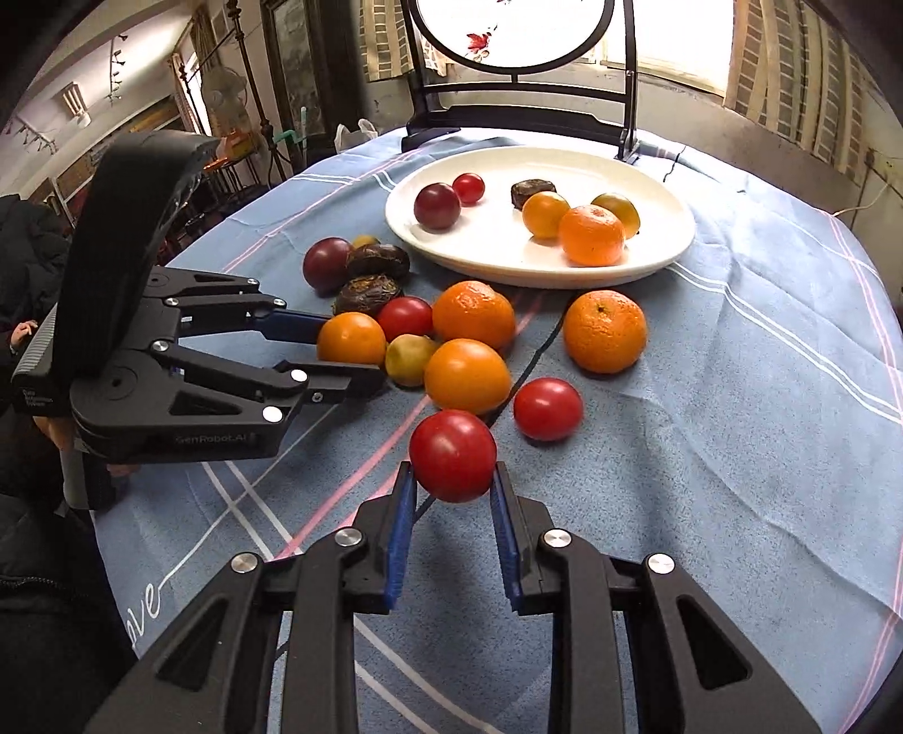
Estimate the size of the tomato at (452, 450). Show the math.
Actual size ≈ 3.1 cm
Endpoints: (452, 410), (452, 502)
Apparent size = 502 − 410 = 92 px
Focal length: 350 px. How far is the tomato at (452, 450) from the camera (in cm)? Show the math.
Depth = focal length × actual size ÷ apparent size = 350 × 3.1 ÷ 92 = 11.8 cm
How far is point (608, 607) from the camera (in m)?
0.05
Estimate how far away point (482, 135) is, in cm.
46.1
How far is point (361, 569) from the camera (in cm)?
6.9
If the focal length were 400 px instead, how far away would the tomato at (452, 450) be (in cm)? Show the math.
Depth = focal length × actual size ÷ apparent size = 400 × 3.1 ÷ 92 = 13.5 cm
